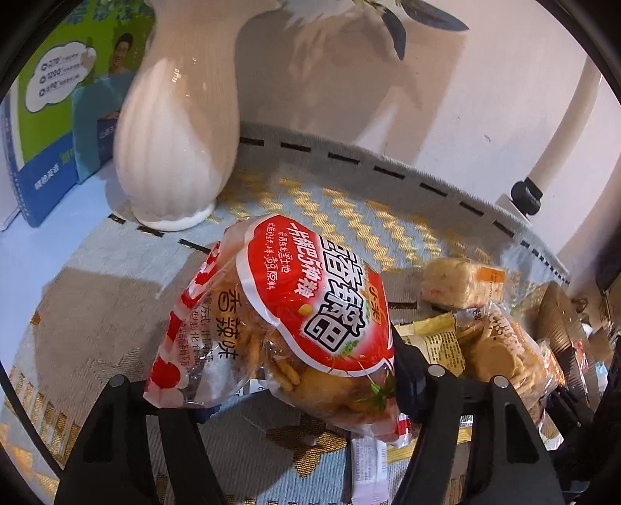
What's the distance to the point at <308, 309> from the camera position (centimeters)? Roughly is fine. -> 7cm.
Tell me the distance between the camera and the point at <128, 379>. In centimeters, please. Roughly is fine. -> 6cm.
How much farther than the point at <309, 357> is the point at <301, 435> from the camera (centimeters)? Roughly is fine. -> 3cm.
